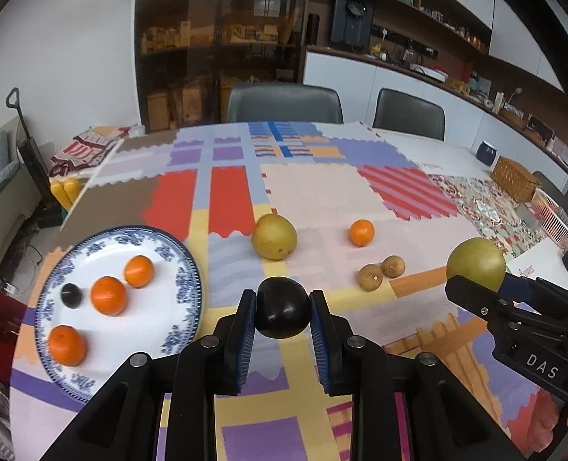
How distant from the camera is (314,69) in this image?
3.114 feet

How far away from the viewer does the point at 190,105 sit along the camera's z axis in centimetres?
111.2

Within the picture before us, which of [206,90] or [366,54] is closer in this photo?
[206,90]

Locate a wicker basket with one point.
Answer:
[514,178]

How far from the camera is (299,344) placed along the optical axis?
0.640ft

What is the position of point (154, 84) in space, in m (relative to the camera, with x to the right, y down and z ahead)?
(-0.678, -0.778, 0.956)

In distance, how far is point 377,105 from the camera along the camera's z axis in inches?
32.49

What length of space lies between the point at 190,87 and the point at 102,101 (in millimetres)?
664

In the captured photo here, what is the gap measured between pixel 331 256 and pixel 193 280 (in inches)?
6.12

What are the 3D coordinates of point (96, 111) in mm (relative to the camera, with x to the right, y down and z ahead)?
(-1224, -793, 1065)

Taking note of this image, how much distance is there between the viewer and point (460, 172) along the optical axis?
1.831 ft

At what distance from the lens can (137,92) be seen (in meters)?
0.886

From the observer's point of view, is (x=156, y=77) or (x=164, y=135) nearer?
(x=164, y=135)

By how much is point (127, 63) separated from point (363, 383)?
168.8 centimetres

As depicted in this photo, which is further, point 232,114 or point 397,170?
point 232,114

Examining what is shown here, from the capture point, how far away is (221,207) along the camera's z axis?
12.82 inches

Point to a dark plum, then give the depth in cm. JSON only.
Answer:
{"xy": [283, 307], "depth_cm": 10.1}

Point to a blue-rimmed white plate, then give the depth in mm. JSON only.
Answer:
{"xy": [185, 283], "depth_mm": 217}

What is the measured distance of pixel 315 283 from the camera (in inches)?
9.71

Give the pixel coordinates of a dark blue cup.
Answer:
[486,152]

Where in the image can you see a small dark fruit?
(71,295)

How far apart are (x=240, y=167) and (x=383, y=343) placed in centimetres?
35.3
